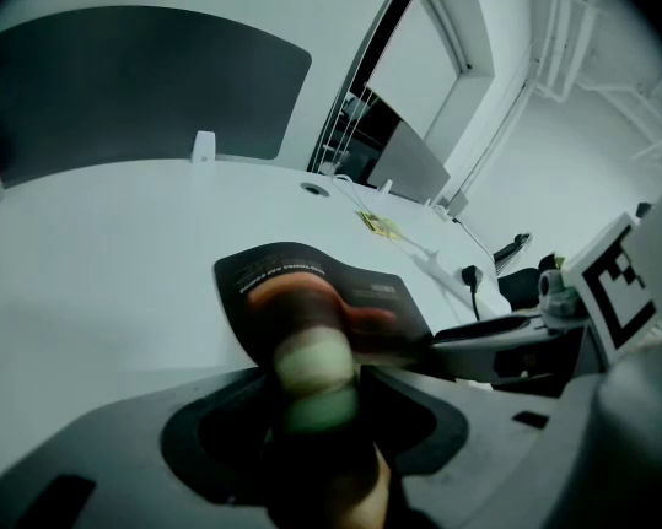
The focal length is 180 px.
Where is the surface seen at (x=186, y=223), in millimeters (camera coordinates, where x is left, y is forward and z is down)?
(149, 157, -44)

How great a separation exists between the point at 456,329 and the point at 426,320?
0.049 meters

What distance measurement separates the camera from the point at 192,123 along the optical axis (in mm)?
216

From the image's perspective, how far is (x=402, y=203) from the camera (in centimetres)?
73.6

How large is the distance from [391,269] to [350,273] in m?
0.088

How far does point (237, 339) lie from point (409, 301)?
0.200 meters

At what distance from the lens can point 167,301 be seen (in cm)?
10.0

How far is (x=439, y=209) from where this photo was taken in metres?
1.146

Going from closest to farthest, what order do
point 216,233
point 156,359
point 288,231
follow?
point 156,359 < point 216,233 < point 288,231

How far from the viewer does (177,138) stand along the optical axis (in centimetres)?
21.8

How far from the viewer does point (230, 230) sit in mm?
179

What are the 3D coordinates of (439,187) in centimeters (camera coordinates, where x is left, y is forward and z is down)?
(-67.6, 103.4, -48.3)

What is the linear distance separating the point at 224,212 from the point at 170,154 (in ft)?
0.679

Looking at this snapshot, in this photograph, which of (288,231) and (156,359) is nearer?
(156,359)

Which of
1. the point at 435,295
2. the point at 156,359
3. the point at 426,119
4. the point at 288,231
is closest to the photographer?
the point at 156,359

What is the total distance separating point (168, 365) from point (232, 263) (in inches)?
3.63

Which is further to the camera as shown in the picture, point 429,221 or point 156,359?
point 429,221

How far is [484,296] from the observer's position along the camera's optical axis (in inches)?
11.44

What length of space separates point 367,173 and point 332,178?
157mm

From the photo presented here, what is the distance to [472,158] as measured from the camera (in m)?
1.422

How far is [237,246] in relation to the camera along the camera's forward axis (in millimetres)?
168

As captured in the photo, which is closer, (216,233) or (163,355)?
(163,355)

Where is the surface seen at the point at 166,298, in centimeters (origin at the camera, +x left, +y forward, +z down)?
(11.6, 10.0, 2.4)
